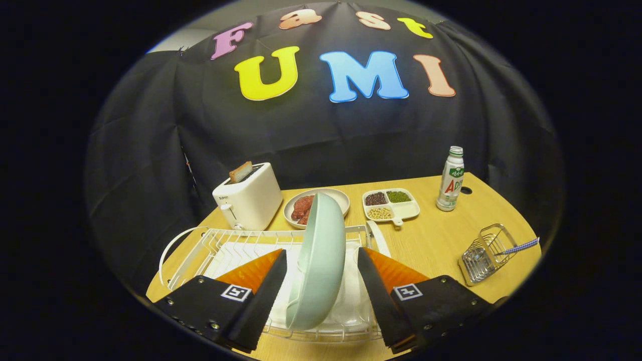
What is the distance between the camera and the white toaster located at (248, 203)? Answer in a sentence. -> The estimated depth of the white toaster located at (248, 203) from the camera is 38.6 centimeters.
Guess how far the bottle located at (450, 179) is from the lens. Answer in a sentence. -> Measured from the camera, the bottle located at (450, 179) is 35.1 centimeters away.
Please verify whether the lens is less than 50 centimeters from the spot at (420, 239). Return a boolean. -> true
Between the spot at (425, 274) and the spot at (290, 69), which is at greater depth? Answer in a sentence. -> Out of the spot at (425, 274) and the spot at (290, 69), the one further from the camera is the spot at (290, 69).
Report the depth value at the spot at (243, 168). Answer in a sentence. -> Looking through the camera, the spot at (243, 168) is about 45.7 centimeters away.
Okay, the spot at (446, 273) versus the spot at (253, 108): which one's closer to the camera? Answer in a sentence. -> Between the spot at (446, 273) and the spot at (253, 108), the one that comes first in depth is the spot at (446, 273).
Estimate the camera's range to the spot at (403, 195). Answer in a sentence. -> The distance between the lens and the spot at (403, 195) is 48.9 centimeters.
